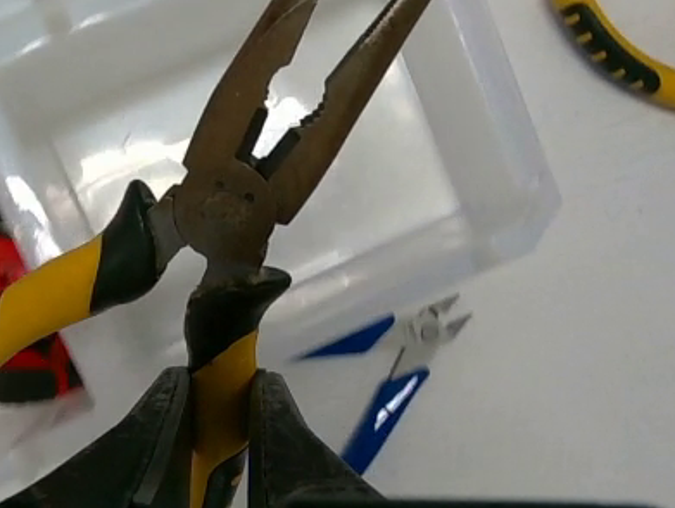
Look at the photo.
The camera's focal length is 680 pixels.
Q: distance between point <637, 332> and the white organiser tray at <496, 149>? Somewhere around 11.7 cm.
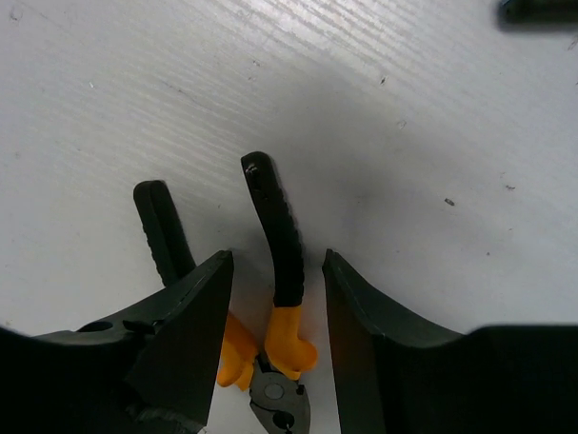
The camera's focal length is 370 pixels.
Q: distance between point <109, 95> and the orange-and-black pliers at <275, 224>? Somewhere around 7.5 cm.
